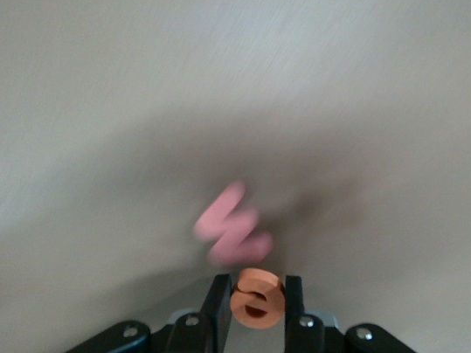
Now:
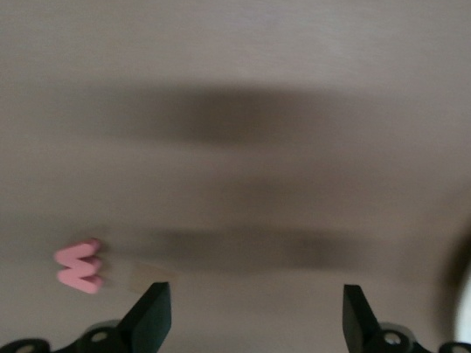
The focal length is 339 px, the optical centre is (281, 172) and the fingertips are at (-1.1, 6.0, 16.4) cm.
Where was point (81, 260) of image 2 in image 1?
[230, 218]
